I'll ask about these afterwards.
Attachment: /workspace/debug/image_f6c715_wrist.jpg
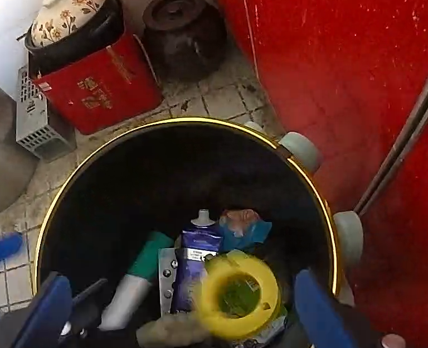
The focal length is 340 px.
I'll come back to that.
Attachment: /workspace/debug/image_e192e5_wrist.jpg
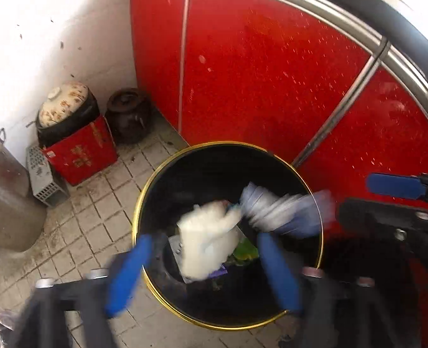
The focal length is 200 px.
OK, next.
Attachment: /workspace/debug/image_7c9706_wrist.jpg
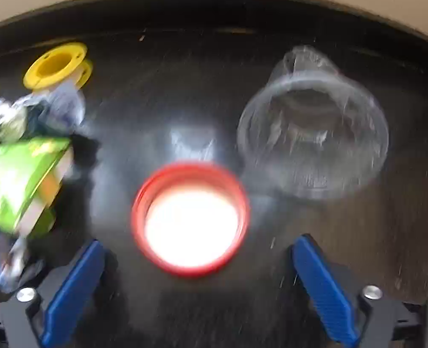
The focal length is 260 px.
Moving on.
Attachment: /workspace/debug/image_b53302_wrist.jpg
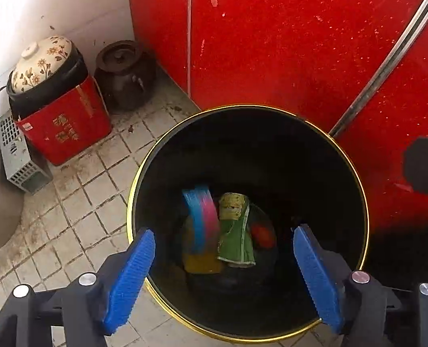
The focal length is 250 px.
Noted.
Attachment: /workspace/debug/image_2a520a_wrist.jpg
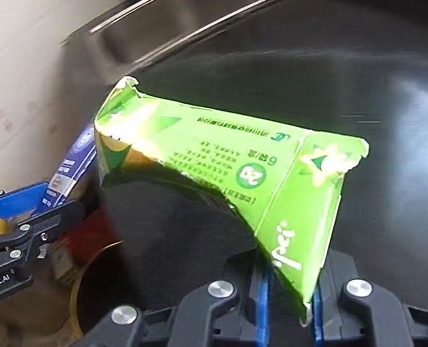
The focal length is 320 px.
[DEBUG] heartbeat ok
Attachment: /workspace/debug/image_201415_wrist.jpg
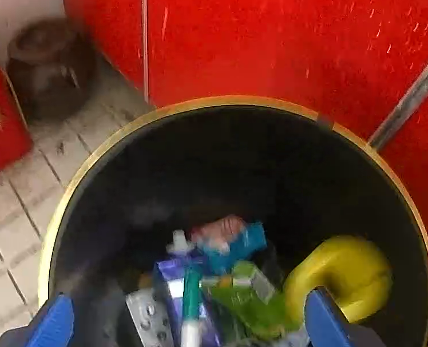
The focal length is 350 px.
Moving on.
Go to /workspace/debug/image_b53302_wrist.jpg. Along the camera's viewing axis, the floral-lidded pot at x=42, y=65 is 506 mm out.
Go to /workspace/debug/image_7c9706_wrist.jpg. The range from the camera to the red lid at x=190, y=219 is 120 mm.
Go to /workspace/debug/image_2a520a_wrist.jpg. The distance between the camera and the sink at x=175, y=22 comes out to 605 mm.
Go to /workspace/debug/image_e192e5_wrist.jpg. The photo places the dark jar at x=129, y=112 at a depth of 707 mm.
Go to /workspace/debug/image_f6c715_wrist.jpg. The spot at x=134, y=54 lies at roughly 781 mm from the camera.
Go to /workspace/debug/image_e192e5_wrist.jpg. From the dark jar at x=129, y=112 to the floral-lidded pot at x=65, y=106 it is 272 mm.
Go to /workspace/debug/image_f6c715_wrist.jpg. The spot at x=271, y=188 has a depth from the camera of 335 mm.
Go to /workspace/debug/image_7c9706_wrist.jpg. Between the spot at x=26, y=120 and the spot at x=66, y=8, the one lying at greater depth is the spot at x=66, y=8.
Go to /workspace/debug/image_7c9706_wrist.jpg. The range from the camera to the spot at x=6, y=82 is 192 mm.
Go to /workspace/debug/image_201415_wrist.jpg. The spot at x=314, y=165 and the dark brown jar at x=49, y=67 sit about 630 mm from each other.
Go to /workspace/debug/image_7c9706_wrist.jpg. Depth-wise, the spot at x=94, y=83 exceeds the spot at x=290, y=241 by 58 mm.
